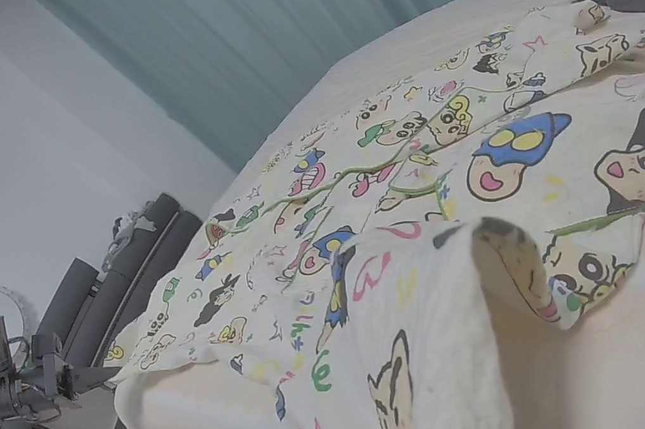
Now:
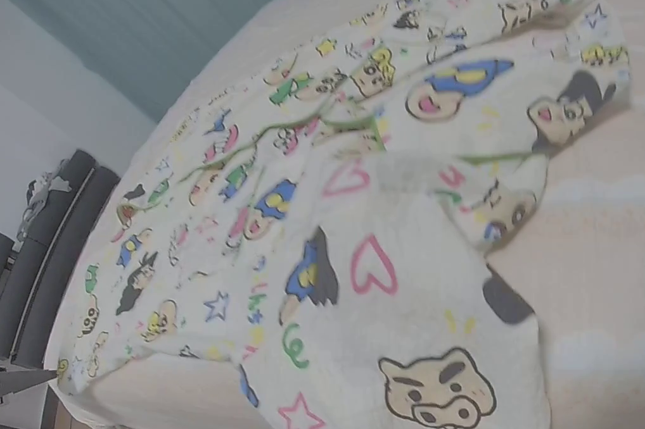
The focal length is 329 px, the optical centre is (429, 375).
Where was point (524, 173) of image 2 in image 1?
[629, 242]
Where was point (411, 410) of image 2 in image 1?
moved
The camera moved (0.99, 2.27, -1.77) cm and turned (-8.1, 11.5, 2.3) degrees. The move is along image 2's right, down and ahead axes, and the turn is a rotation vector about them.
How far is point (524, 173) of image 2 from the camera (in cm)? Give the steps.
Same point in image 1: (629, 242)
Lens distortion: too large to triangulate
Estimated depth ≈ 13.9 cm
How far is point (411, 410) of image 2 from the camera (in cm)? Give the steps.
Same point in image 1: it moved, so can't triangulate
Estimated depth ≈ 13.9 cm
